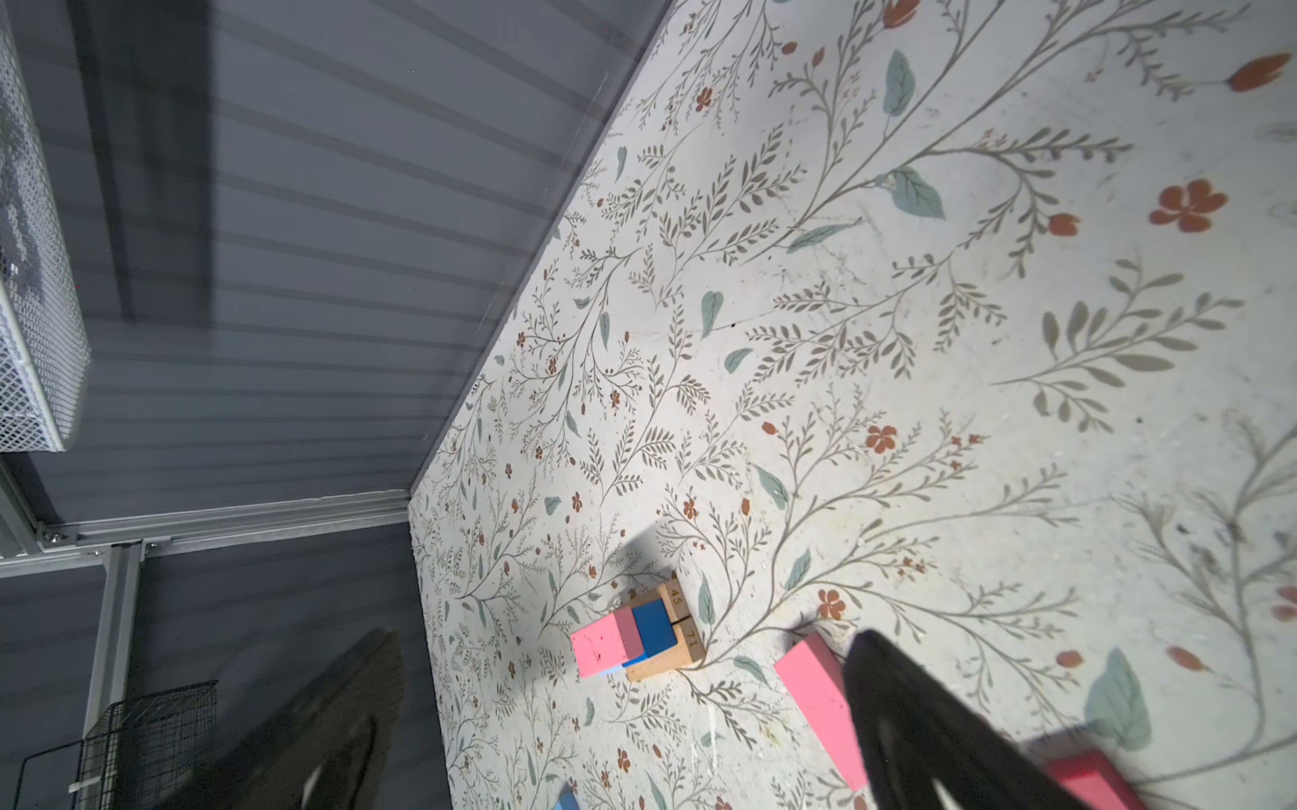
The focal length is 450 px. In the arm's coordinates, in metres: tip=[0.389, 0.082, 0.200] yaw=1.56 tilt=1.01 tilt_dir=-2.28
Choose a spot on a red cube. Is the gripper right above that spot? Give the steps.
Red cube: at (1091, 775)
Going straight down, the gripper lands at: (927, 535)
Gap right in the image: about 0.050 m
Gap up in the image: about -0.070 m
Image right, in the arm's axes = (cos(yaw), sin(yaw)) = (cos(1.56), sin(1.56)) = (0.011, 1.000)
Image up, in the arm's axes = (-sin(yaw), cos(yaw)) = (-1.000, 0.011)
Move = gap right * image right + gap up * image up = 0.050 * (0.011, 1.000) + (-0.070) * (-1.000, 0.011) = (0.071, 0.049) m
New position = tip + move = (0.389, 0.082) + (0.071, 0.049) = (0.460, 0.131) m
Length of the move = sqrt(0.071^2 + 0.049^2) = 0.086 m
Lined up (within 0.02 m)? 0.086 >= 0.02, so no
